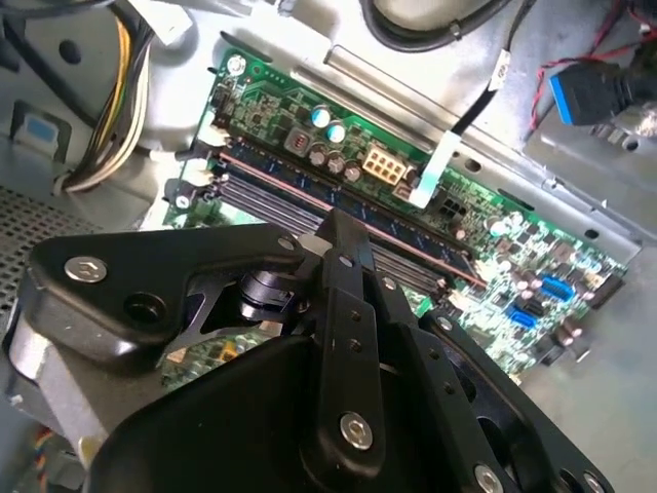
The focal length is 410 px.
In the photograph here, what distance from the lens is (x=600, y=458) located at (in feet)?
0.674

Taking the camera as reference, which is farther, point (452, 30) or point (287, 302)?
point (452, 30)

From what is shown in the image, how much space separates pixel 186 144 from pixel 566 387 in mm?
254

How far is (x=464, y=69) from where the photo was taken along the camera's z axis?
0.633 ft

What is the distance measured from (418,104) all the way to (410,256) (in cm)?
7.8

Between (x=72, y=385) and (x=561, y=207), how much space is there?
236 mm

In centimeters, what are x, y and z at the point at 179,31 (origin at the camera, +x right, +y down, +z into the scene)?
(-5.7, -8.2, 15.3)

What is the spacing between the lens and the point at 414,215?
213 mm

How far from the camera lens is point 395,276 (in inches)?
8.80

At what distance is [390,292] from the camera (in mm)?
120

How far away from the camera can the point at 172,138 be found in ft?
0.663

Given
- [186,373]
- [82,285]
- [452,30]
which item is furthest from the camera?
[186,373]

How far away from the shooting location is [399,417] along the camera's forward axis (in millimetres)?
78

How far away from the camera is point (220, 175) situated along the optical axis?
0.637 ft

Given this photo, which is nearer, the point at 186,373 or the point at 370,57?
the point at 370,57

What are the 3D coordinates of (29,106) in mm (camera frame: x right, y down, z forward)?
(-145, -68, 195)

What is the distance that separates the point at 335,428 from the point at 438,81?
18.1cm

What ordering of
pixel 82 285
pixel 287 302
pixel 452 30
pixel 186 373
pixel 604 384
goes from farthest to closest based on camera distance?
pixel 186 373, pixel 604 384, pixel 452 30, pixel 287 302, pixel 82 285

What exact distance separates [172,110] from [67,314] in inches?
6.22

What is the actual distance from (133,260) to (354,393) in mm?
48

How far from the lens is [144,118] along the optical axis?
19.4 centimetres

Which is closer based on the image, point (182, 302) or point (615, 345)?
point (182, 302)

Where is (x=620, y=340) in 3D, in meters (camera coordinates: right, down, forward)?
(0.160, 0.052, 0.220)
